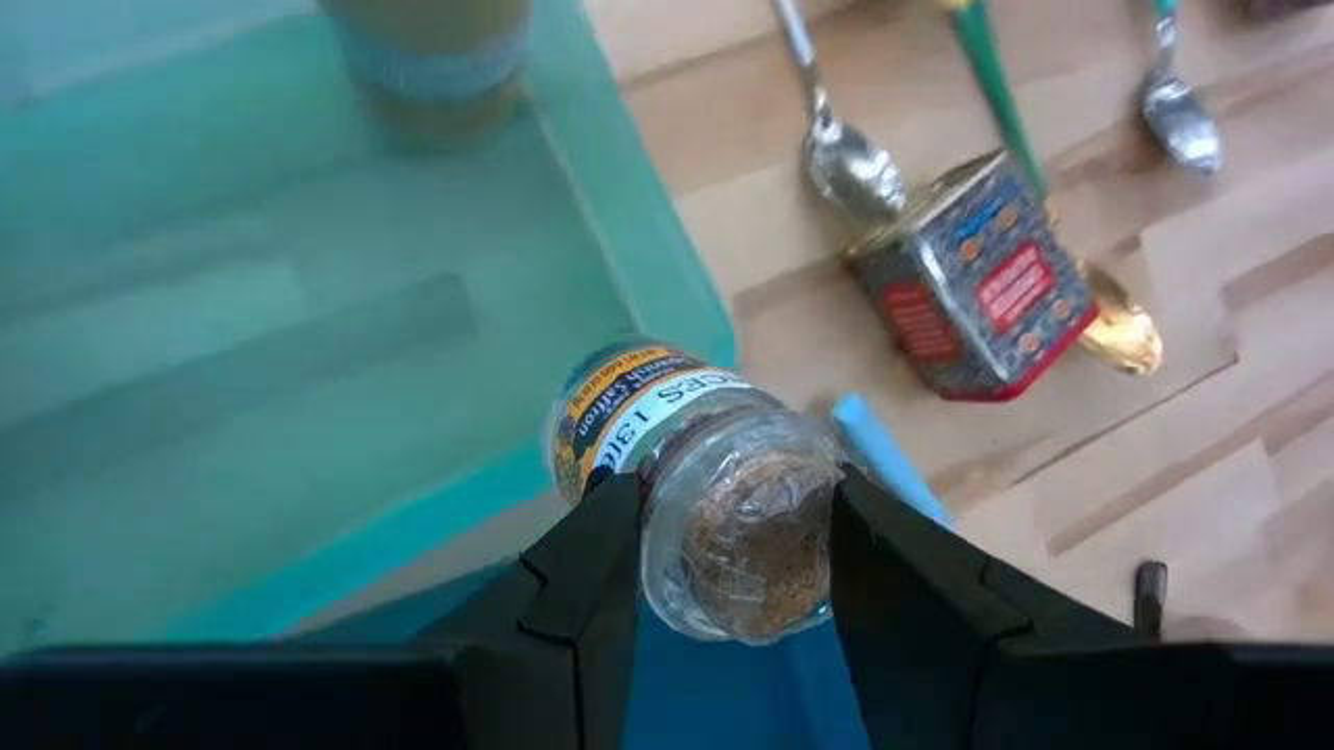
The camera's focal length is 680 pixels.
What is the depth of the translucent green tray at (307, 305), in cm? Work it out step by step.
Real size: about 18.8 cm
Opposite edges: (223, 43), (391, 569)
Apparent size = sqrt((391 - 223)^2 + (569 - 43)^2) = 552 px
Distance = focal length * real size / apparent size = 680 * 18.8 / 552 = 23.2 cm
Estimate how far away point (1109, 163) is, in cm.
33.4
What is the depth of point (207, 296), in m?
0.22
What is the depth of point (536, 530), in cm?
25.4
